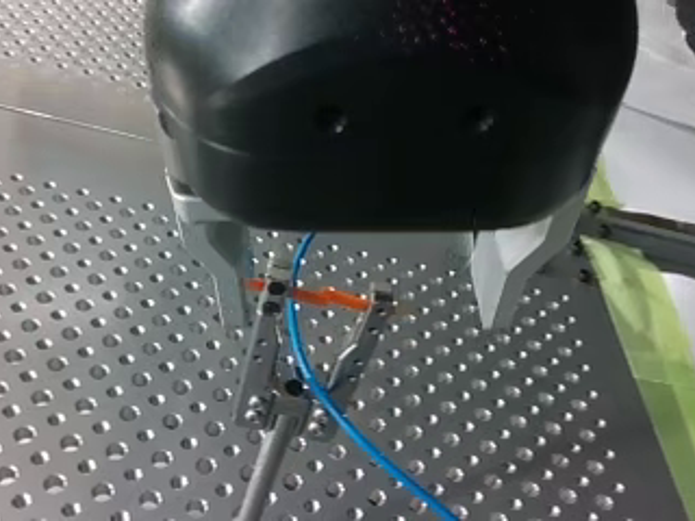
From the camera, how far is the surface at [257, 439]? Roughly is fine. 32 centimeters.
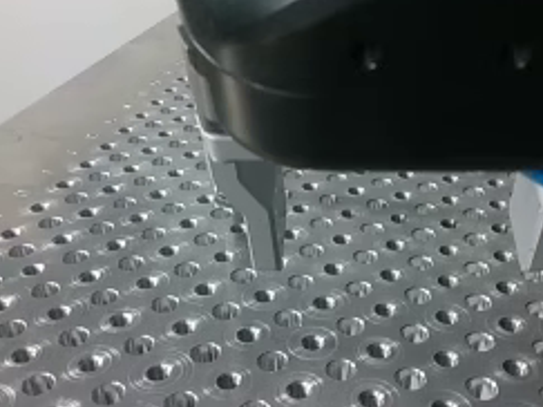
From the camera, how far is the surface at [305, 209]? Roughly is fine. 28 centimeters.
